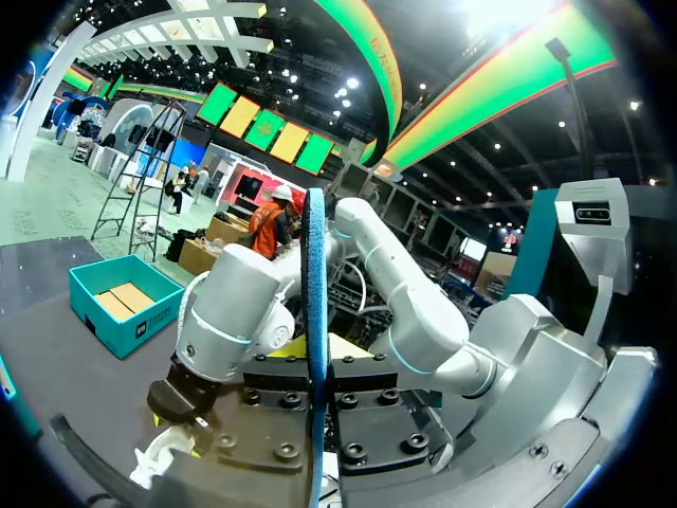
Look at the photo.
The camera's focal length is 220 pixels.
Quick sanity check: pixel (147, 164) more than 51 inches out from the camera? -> yep
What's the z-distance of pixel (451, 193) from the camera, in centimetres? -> That's 669.4 centimetres.
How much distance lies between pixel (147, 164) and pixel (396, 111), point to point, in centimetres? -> I get 501.2 centimetres.
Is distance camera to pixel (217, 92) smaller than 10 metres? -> yep
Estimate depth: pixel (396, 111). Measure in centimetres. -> It's about 432.6 centimetres away.
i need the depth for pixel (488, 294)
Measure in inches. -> About 223.8 inches from the camera.
